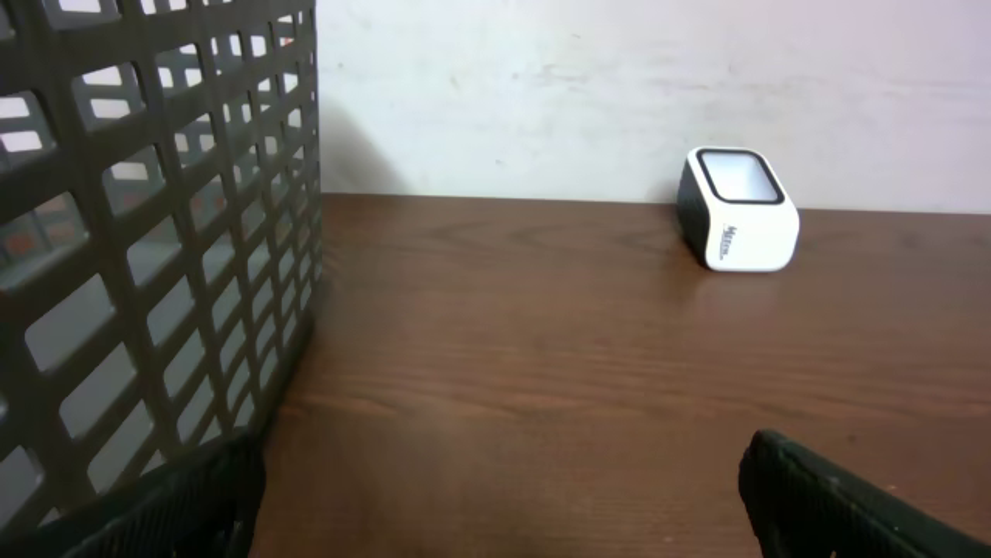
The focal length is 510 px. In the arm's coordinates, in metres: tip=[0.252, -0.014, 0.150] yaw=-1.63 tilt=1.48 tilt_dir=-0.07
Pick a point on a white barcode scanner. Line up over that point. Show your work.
White barcode scanner: at (737, 214)
Where the gripper would land: below the image
Gap right in the image ≈ 0.229 m
Gap up in the image ≈ 0.366 m
Image right, in the arm's axes = (cos(yaw), sin(yaw)) = (cos(-1.63), sin(-1.63)) = (-0.059, -0.998)
Image up, in the arm's axes = (-sin(yaw), cos(yaw)) = (0.998, -0.059)
Move = gap right * image right + gap up * image up = 0.229 * (-0.059, -0.998) + 0.366 * (0.998, -0.059) = (0.352, -0.250) m
Target = tip + move = (0.252, -0.014) + (0.352, -0.250) = (0.604, -0.264) m
Length of the move = sqrt(0.352^2 + (-0.250)^2) = 0.432 m
Lined up to begin with (within 0.02 m)? 0.432 >= 0.02, so no
